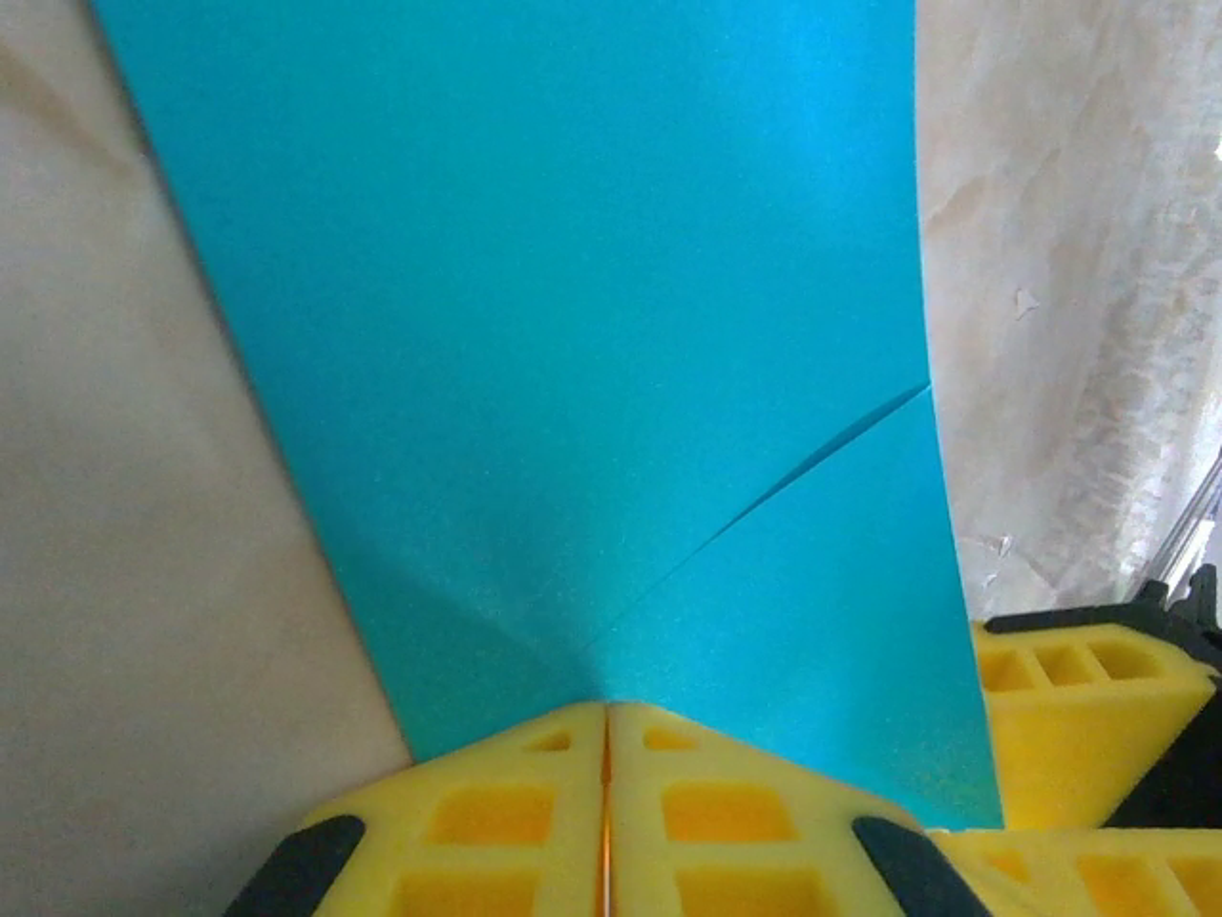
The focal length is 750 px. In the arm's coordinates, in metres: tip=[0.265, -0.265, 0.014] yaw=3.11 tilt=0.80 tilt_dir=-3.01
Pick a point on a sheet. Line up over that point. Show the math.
Sheet: at (575, 344)
Going straight down, the gripper lands at: (597, 734)
Error right in the picture: about -0.005 m
Error up in the picture: about 0.050 m
Picture right, in the arm's axes = (cos(yaw), sin(yaw)) = (cos(3.11), sin(3.11)) = (-1.000, 0.032)
Picture up, in the arm's axes = (-sin(yaw), cos(yaw)) = (-0.032, -1.000)
Move = error right * picture right + error up * picture up = -0.005 * (-1.000, 0.032) + 0.050 * (-0.032, -1.000) = (0.003, -0.050) m
Target = tip + move = (0.265, -0.265) + (0.003, -0.050) = (0.268, -0.315) m
Distance to move = sqrt(0.003^2 + (-0.050)^2) = 0.050 m
Lined up before the move (within 0.02 m)? 0.050 >= 0.02, so no
